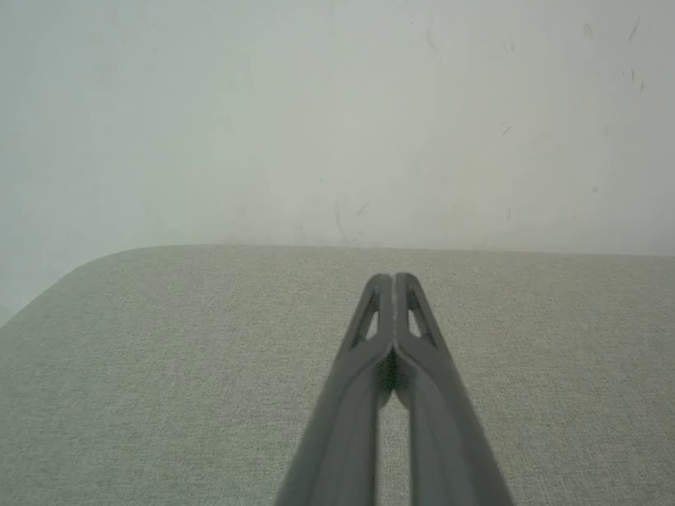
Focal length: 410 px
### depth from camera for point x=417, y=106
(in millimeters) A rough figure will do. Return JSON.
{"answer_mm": 543}

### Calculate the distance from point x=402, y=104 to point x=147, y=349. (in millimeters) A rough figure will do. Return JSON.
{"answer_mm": 412}

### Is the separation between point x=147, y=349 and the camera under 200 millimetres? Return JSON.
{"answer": false}

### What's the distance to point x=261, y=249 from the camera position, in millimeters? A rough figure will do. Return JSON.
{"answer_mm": 508}

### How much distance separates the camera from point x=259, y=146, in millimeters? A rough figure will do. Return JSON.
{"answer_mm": 600}

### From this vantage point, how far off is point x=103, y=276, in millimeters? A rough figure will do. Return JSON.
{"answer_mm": 472}

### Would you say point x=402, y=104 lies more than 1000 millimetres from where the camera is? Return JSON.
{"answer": false}

